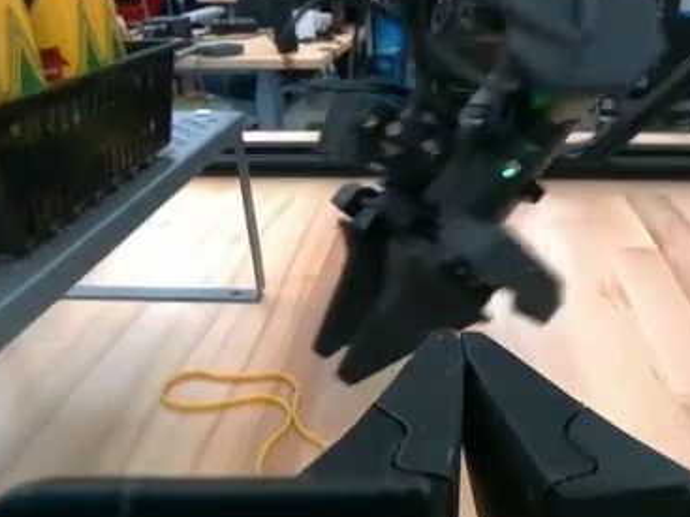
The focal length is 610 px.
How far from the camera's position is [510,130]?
280 millimetres

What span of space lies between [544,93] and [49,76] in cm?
19.7

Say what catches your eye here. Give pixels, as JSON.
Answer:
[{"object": "yellow band", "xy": [241, 395]}]

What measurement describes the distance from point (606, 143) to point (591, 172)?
33 mm

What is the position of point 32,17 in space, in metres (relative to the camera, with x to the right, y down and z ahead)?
(-0.116, -0.090, 0.239)

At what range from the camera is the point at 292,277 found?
485 mm

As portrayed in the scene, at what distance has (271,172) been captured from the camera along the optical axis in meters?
0.70

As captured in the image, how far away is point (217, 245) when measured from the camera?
542 millimetres

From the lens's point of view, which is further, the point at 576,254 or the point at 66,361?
the point at 576,254

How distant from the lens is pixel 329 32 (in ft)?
7.29

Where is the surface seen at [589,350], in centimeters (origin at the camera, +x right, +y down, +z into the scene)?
(15.4, 5.8, 37.1)

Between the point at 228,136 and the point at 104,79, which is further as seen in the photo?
the point at 228,136

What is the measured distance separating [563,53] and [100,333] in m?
0.35

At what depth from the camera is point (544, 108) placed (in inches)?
10.01

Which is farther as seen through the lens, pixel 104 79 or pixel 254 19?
pixel 254 19

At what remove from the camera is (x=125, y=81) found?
262mm

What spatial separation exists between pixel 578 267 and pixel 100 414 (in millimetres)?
349

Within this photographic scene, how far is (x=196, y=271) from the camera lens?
500mm
